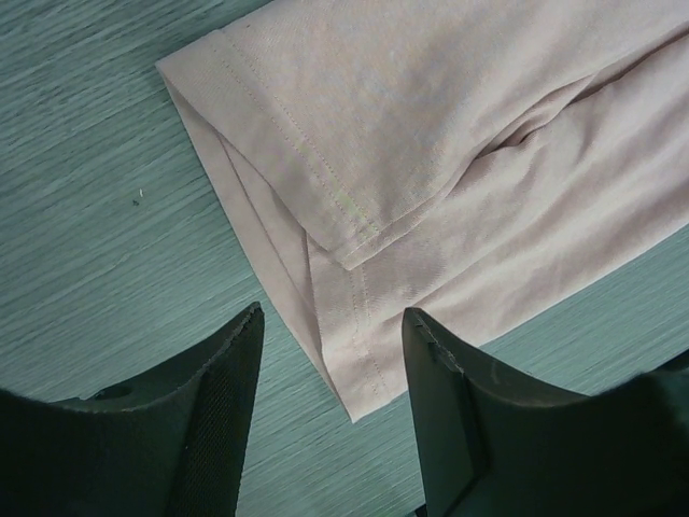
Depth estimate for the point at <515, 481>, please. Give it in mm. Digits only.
62
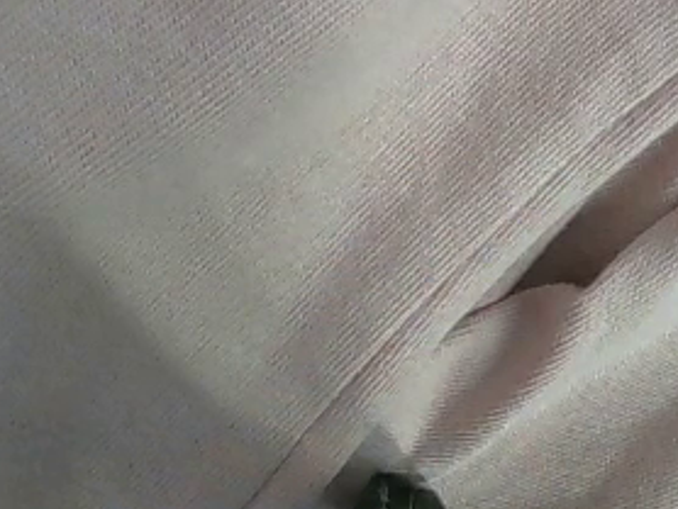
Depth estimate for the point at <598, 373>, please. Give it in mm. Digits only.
134
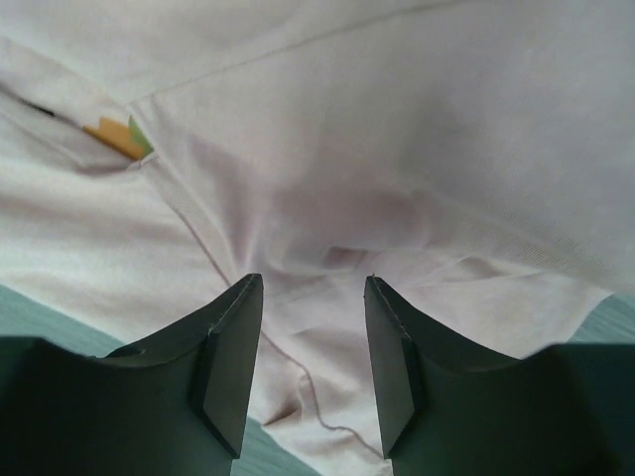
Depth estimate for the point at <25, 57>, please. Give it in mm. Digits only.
160
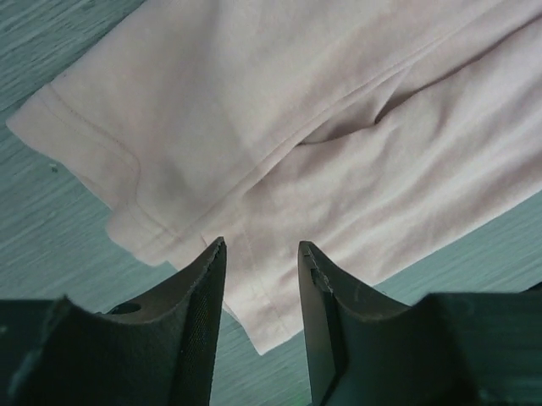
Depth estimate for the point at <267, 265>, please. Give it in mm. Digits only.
204
